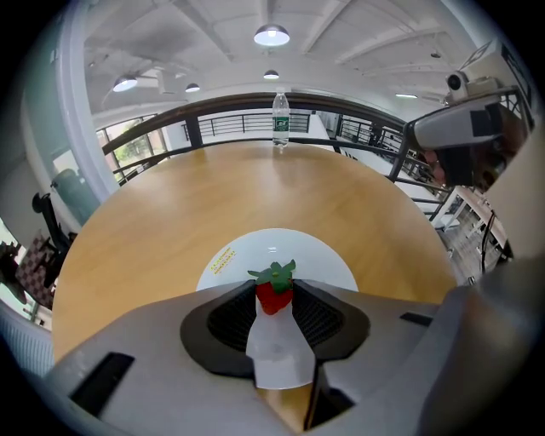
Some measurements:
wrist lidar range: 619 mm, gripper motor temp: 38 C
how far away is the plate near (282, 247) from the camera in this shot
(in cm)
Roughly 13.9 cm

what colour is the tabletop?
The tabletop is a light wood brown.

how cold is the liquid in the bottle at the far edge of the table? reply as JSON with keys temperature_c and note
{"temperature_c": null, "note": "can't tell temperature from a photo"}

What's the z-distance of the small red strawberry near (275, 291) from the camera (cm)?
Roughly 9.4 cm

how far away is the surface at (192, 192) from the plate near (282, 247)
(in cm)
Roughly 23.2 cm

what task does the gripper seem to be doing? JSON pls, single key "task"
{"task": "picking up or placing a strawberry at the plate"}

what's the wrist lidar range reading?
619 mm

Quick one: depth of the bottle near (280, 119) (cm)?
Roughly 40.4 cm

